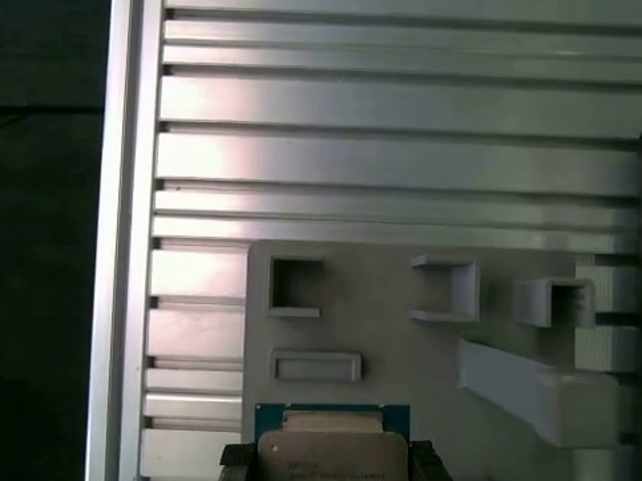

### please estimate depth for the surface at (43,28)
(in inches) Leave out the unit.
49.1

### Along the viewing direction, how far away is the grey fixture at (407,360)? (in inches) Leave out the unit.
13.6

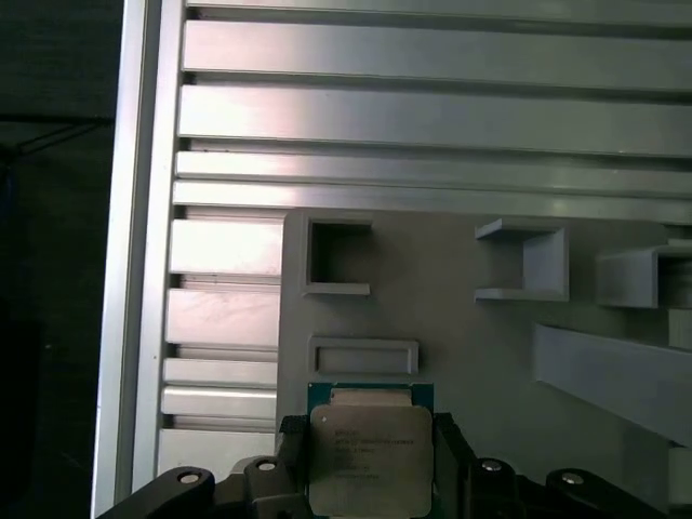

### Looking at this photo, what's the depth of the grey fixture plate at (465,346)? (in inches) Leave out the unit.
9.4

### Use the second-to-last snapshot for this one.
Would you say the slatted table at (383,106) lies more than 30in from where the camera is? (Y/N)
N

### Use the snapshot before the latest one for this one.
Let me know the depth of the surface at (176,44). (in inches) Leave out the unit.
14.4

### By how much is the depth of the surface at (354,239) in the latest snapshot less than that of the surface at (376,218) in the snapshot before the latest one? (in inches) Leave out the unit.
4.7

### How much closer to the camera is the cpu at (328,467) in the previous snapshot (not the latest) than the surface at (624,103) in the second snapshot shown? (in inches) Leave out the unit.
4.2

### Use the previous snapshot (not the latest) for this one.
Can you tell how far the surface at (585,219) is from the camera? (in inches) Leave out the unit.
14.4

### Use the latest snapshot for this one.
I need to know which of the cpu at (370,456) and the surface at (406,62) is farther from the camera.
surface at (406,62)

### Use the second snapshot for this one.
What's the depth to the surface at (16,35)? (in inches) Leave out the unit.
45.5

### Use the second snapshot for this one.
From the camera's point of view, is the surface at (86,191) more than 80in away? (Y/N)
N

